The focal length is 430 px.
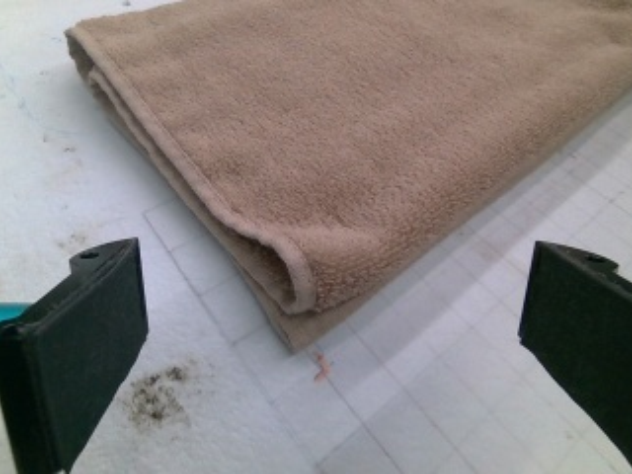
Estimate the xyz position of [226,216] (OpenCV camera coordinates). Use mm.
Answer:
(-33, -8, 156)

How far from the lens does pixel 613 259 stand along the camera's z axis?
0.202 metres

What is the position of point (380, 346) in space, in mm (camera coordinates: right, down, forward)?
(23, 40, 156)

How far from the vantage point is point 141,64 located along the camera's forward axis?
0.197m

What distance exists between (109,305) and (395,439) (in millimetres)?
101

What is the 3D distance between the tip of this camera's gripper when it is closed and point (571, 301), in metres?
0.054

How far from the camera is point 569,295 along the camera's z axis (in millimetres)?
86

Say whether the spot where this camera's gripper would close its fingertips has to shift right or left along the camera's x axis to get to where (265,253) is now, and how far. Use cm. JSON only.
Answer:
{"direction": "left", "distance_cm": 2.1}

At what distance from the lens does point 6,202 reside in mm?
169

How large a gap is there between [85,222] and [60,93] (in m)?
0.091

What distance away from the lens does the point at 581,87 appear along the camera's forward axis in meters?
0.234

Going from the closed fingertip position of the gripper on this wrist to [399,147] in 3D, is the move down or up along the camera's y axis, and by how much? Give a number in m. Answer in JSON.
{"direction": "up", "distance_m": 0.046}

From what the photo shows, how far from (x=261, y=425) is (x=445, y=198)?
109 millimetres

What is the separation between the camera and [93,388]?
7.1 centimetres

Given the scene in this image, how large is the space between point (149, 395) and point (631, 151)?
28.8 cm

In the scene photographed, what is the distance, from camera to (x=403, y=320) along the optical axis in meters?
0.164

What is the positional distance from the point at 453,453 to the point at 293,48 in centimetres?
19.9

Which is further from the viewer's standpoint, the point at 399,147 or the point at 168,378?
the point at 399,147

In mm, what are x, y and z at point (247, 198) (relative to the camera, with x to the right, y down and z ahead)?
(-26, -15, 163)

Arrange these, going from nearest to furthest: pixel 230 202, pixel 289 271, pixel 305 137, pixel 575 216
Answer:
pixel 289 271 → pixel 230 202 → pixel 305 137 → pixel 575 216

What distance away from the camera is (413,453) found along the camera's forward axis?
13.5cm

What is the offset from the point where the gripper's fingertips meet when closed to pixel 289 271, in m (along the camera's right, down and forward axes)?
(-0.012, 0.004, 0.022)

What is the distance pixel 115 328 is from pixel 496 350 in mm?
136

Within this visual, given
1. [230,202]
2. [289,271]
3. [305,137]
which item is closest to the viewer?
[289,271]

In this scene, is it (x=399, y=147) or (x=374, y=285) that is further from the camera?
(x=399, y=147)

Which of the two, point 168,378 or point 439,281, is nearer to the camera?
point 168,378

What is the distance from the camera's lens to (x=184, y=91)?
0.194 m
